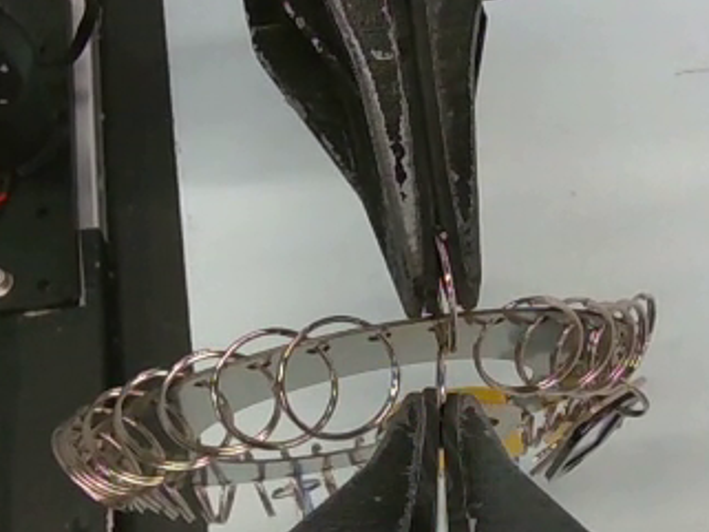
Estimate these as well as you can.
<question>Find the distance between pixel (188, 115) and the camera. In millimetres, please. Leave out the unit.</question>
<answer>499</answer>
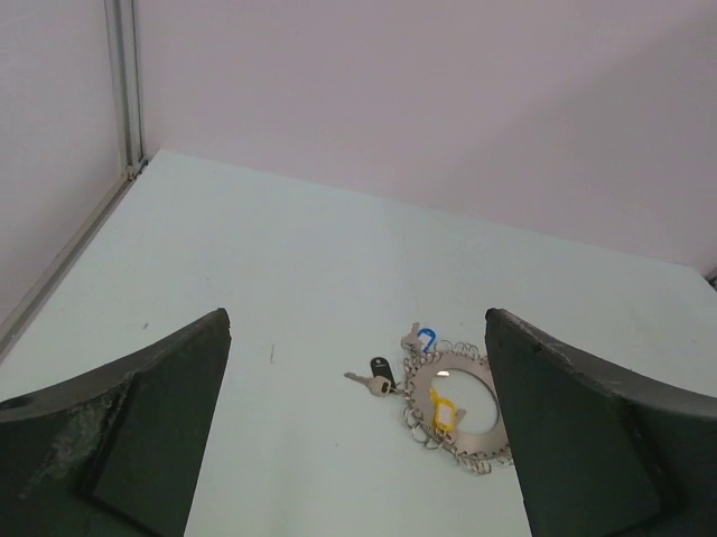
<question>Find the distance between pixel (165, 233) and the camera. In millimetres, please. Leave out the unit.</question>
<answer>581</answer>
